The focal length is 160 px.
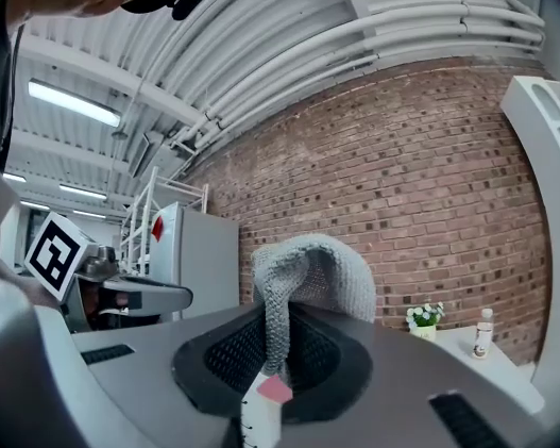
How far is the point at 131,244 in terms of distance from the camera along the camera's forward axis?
5.144 feet

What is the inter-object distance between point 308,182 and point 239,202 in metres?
0.679

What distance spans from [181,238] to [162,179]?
2.889ft

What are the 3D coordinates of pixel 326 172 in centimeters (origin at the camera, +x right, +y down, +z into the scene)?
(31.2, -34.0, 101.8)

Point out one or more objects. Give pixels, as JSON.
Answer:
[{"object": "cloth", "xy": [304, 275]}]

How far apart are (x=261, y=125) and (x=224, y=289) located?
154.6 centimetres

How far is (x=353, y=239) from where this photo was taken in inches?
34.32

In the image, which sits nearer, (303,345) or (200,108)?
(303,345)

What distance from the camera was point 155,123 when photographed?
5.283ft

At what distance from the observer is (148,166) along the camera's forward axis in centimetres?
198.8

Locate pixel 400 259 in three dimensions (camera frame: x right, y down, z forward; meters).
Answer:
(0.629, 0.186, 0.718)

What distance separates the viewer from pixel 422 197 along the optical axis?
0.687 meters

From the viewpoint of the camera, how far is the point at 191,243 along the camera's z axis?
3.020 ft

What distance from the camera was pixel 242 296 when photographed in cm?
125.9

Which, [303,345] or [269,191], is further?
[269,191]

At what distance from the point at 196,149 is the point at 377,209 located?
2038 mm

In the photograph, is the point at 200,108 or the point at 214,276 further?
the point at 200,108

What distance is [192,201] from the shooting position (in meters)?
1.762
